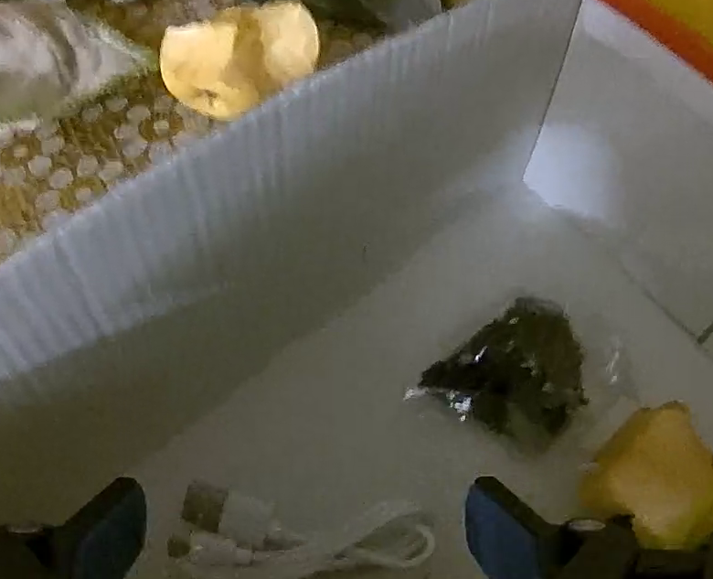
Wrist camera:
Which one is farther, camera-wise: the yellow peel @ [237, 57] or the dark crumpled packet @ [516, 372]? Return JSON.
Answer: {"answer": "yellow peel"}
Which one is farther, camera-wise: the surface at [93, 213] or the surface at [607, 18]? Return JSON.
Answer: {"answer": "surface at [607, 18]"}
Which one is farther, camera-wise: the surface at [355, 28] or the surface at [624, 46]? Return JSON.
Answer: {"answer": "surface at [355, 28]"}
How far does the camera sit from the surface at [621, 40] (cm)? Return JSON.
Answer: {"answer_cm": 20.1}
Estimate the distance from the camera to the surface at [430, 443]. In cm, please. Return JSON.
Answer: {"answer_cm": 21.9}
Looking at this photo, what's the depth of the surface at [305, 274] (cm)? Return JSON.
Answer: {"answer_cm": 20.1}
